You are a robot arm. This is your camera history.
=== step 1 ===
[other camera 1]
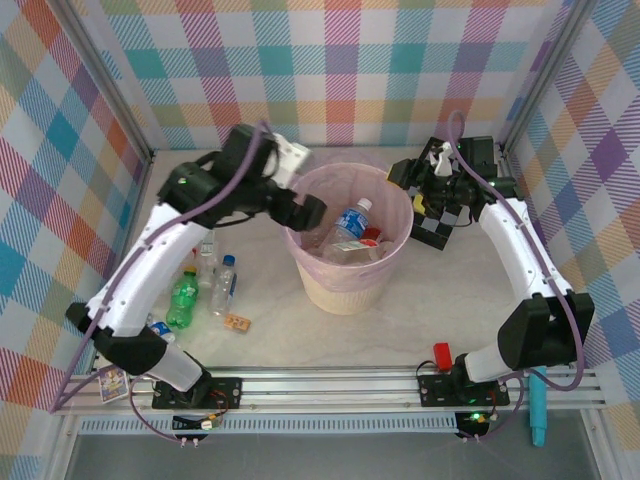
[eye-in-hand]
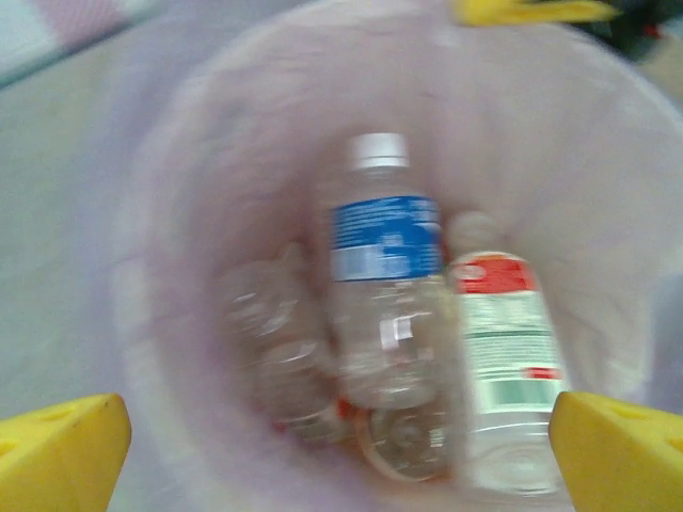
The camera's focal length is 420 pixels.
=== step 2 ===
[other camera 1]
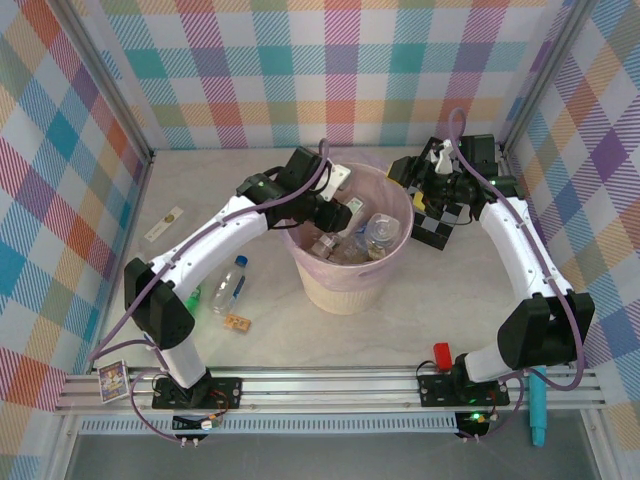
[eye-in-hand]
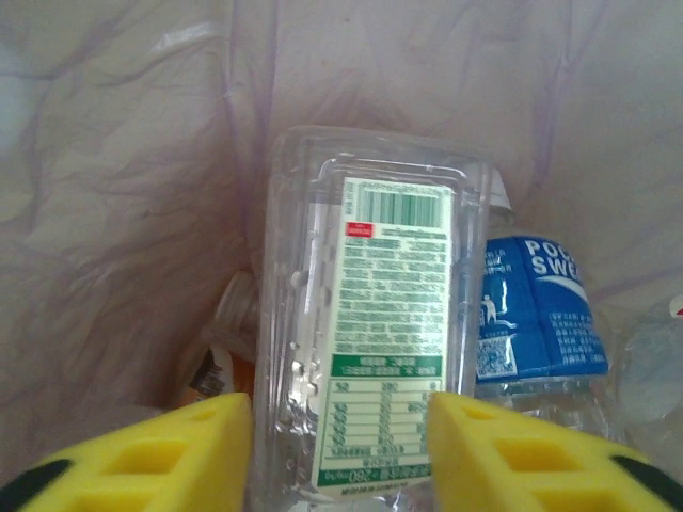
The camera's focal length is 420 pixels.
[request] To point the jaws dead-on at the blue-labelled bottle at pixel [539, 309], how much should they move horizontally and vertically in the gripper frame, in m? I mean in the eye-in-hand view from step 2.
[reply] Right: 0.062 m and up: 0.001 m.
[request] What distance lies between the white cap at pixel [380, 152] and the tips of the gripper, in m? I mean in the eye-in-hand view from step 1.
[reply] About 0.178 m.
